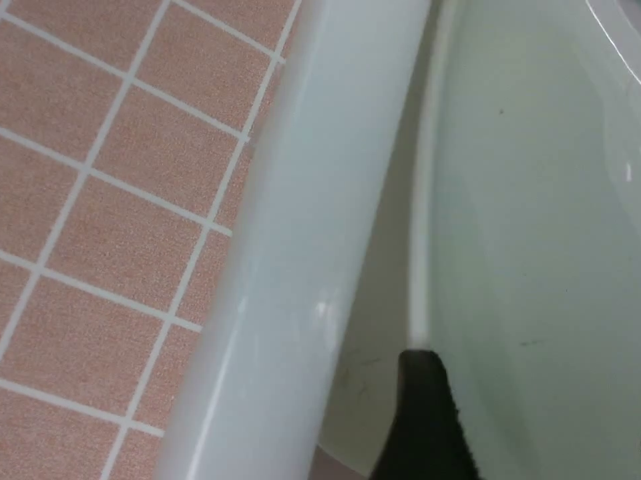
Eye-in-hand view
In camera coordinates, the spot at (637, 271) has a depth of 315 mm.
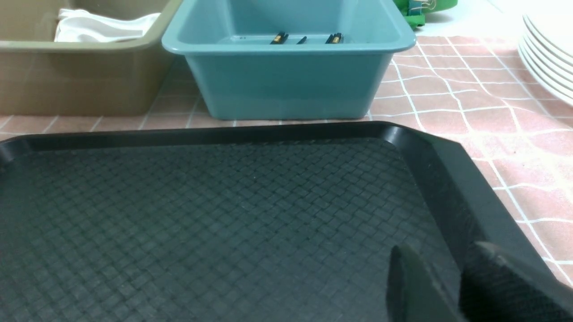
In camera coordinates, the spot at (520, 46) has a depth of 513 mm.
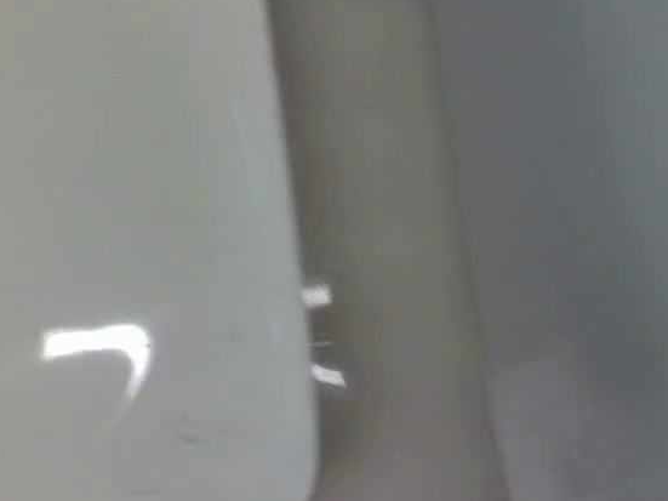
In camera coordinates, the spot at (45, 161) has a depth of 302 mm.
